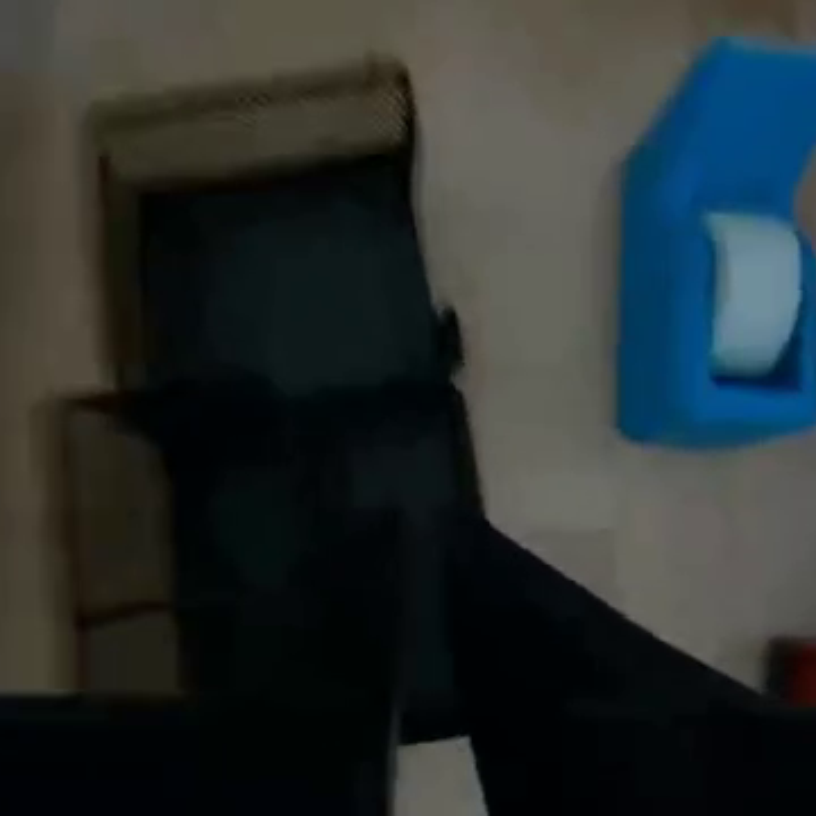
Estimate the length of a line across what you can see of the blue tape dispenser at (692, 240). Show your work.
Physical size ≈ 5.9 cm
Edge pixels: (623, 235), (810, 250)
Size in pixels = sqrt((810 - 623)^2 + (250 - 235)^2) = 188 px
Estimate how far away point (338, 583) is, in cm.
7.9
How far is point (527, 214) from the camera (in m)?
0.277
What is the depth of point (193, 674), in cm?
23.3
